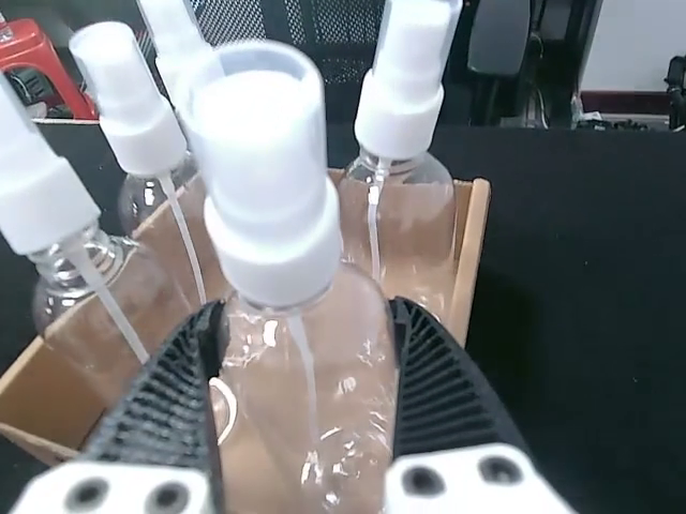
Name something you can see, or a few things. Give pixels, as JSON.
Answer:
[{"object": "held bottle", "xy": [304, 439]}]

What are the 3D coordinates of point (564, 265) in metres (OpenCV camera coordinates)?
(0.112, 0.006, 0.241)

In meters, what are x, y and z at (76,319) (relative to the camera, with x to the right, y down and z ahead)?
(-0.077, 0.020, 0.144)

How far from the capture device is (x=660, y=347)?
7.97 inches

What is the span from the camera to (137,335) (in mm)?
155

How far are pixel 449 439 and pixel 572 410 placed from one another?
128 mm

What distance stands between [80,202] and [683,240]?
0.864 ft

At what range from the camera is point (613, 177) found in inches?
11.04

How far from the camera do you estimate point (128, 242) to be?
0.499 feet

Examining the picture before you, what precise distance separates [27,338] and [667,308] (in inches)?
12.47

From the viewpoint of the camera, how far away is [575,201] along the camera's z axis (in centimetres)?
27.2

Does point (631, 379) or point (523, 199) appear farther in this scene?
point (523, 199)

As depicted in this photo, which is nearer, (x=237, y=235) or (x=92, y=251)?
(x=237, y=235)

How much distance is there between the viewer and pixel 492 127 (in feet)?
1.094

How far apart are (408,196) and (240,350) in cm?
7.6

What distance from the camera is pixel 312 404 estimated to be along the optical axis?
0.116 metres

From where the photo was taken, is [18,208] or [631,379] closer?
[18,208]

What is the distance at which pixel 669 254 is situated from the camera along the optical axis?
0.236 metres
